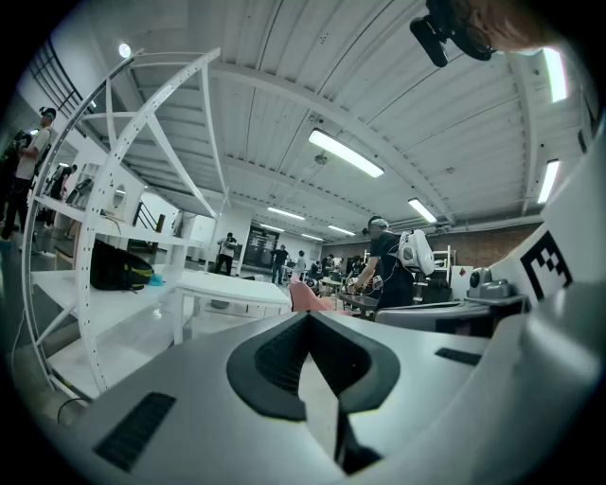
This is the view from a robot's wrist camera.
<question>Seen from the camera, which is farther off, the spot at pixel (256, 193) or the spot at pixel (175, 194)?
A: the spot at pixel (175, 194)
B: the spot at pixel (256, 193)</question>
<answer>B</answer>
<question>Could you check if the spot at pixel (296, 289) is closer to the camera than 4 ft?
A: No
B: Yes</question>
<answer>A</answer>
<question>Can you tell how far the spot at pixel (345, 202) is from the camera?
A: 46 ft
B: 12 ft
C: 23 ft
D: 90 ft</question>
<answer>B</answer>
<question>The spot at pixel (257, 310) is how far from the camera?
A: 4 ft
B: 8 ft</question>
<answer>B</answer>
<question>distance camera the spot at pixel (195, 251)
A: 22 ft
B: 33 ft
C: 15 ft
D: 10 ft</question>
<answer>C</answer>
